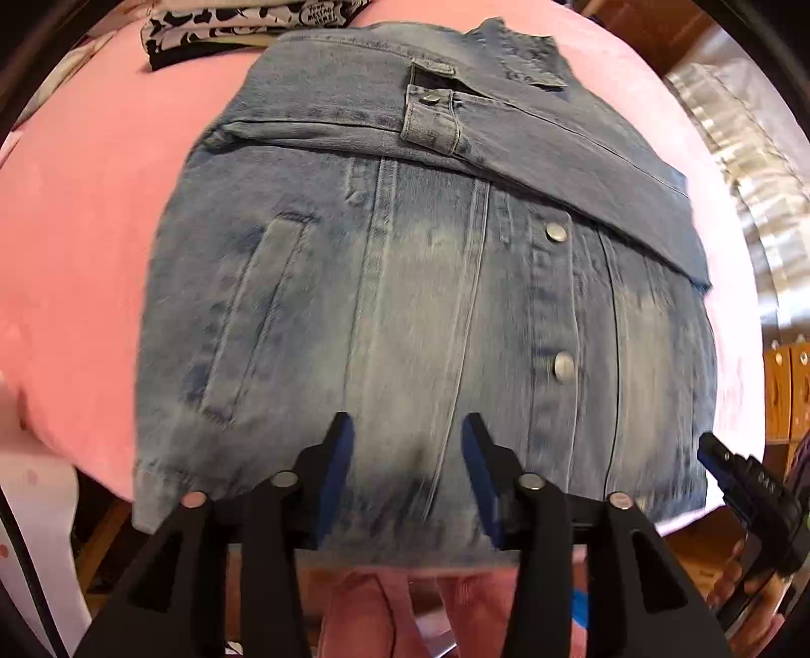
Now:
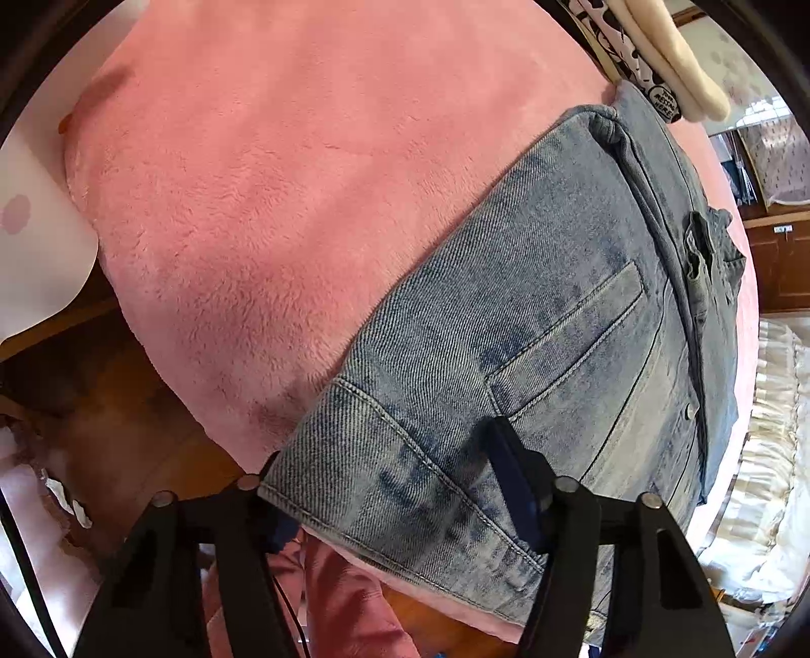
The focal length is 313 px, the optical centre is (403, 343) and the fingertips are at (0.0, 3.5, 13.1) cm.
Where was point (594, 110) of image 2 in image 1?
[201, 139]
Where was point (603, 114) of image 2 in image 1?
[207, 134]
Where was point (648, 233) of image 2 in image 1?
[318, 156]
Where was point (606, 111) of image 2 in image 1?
[210, 128]
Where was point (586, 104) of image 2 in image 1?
[198, 140]
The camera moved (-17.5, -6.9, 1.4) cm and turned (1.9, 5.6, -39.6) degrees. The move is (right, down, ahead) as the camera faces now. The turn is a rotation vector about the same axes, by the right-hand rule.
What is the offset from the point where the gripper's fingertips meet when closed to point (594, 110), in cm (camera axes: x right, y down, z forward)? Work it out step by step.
Match in image 1: (201, 139)
Lens distortion: too large to triangulate
Depth by eye ≈ 14.0 cm
Right of the camera ≈ 13.3 cm
Down from the camera ≈ -16.2 cm
Offset = (right, down, depth) - fingertips = (13.3, -16.2, 14.0) - (0.0, 3.5, 13.1) = (13.3, -19.7, 0.9) cm
Is that point where the fingertips would close? no
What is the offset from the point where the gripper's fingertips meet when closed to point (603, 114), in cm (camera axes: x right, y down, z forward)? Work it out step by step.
Match in image 1: (207, 134)
Lens distortion: too large to triangulate
Depth by eye ≈ 14.0 cm
Right of the camera ≈ 14.1 cm
Down from the camera ≈ -16.1 cm
Offset = (right, down, depth) - fingertips = (14.1, -16.1, 14.0) - (0.0, 3.5, 13.1) = (14.1, -19.6, 0.9) cm
Is that point where the fingertips would close? no
